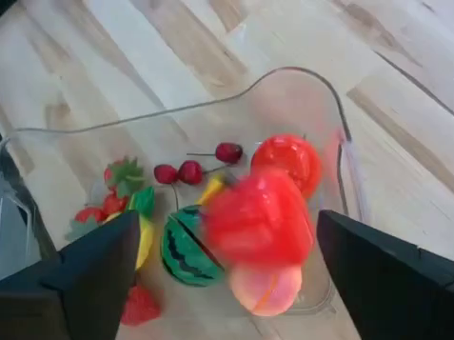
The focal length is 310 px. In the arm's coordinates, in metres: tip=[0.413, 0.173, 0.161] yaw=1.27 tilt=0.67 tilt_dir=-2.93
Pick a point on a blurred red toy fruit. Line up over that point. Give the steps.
Blurred red toy fruit: pixel (256, 221)
Going straight down, the gripper lands at: (276, 228)
Error right in the picture ≈ -0.011 m
Error up in the picture ≈ 0.005 m
Picture right, in the arm's axes = (cos(yaw), sin(yaw)) = (cos(1.27), sin(1.27)) = (0.296, 0.955)
Picture up, in the arm's axes = (-sin(yaw), cos(yaw)) = (-0.955, 0.296)
Move = error right × picture right + error up × picture up = -0.011 × (0.296, 0.955) + 0.005 × (-0.955, 0.296) = (-0.008, -0.009) m
Goal = tip + move = (0.413, 0.173) + (-0.008, -0.009) = (0.405, 0.164) m
Distance to move = √((-0.008)² + (-0.009)²) = 0.012 m
Already lined up (within 0.02 m)? 0.012 < 0.02, so yes
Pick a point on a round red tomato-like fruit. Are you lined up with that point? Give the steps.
Round red tomato-like fruit: pixel (289, 163)
Going straight down, the gripper lands at: (276, 228)
Error right in the picture ≈ 0.007 m
Error up in the picture ≈ 0.048 m
Picture right, in the arm's axes = (cos(yaw), sin(yaw)) = (cos(1.27), sin(1.27)) = (0.296, 0.955)
Picture up, in the arm's axes = (-sin(yaw), cos(yaw)) = (-0.955, 0.296)
Move = error right × picture right + error up × picture up = 0.007 × (0.296, 0.955) + 0.048 × (-0.955, 0.296) = (-0.044, 0.021) m
Goal = tip + move = (0.413, 0.173) + (-0.044, 0.021) = (0.369, 0.194) m
Distance to move = √((-0.044)² + 0.021²) = 0.049 m
Lined up (within 0.02 m)? 0.049 ≥ 0.02, so no
